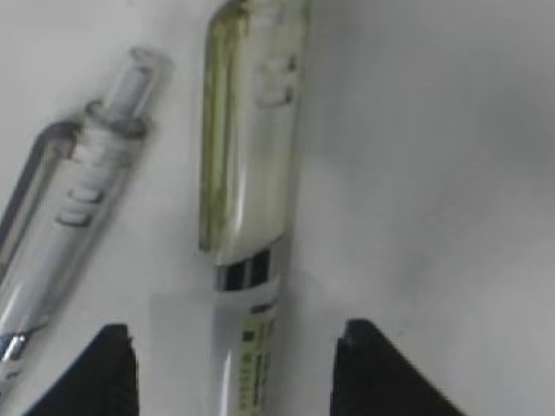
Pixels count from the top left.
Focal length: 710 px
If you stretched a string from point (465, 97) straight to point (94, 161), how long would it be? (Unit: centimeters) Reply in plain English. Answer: ~6.1 cm
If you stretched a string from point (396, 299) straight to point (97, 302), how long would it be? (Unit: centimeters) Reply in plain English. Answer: ~5.6 cm
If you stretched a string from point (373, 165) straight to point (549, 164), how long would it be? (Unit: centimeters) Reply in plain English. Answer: ~2.9 cm
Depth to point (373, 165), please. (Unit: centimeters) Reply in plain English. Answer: Its depth is about 12.3 cm.
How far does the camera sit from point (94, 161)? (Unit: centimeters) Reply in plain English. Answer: Roughly 11.5 cm from the viewpoint.
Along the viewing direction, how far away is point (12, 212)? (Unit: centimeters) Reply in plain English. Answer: 12.2 cm or so.
